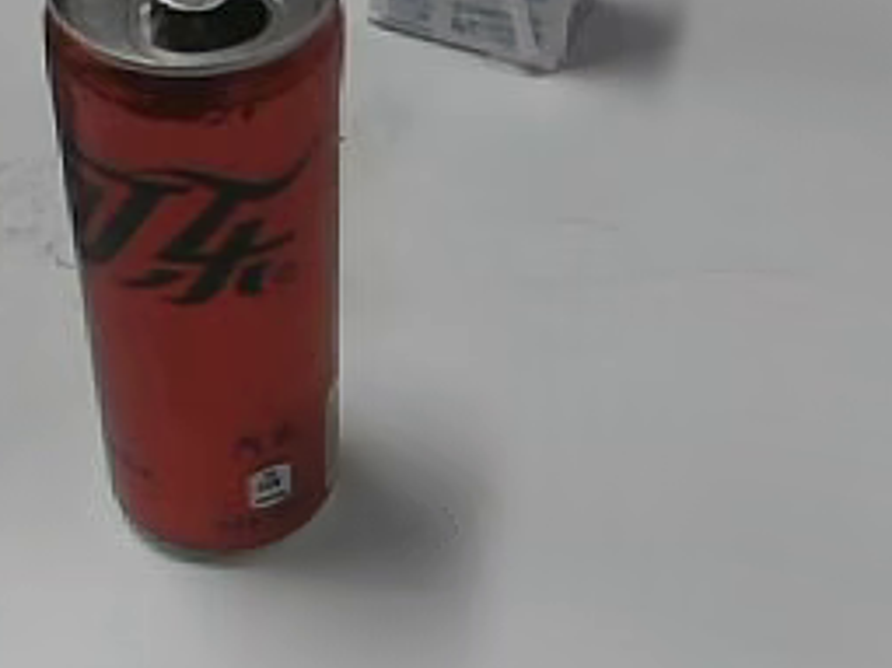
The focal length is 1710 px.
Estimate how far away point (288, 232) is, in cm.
35.5
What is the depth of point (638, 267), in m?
0.481
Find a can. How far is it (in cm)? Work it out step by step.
Pixel: (190, 232)
Edge pixels: (71, 223), (337, 223)
Span in pixels = 337 − 71 = 266 px
Real span ≈ 5.6 cm
Depth = focal length × real span ÷ span in pixels = 1710 × 5.6 ÷ 266 = 36.0 cm
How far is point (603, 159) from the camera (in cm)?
51.2
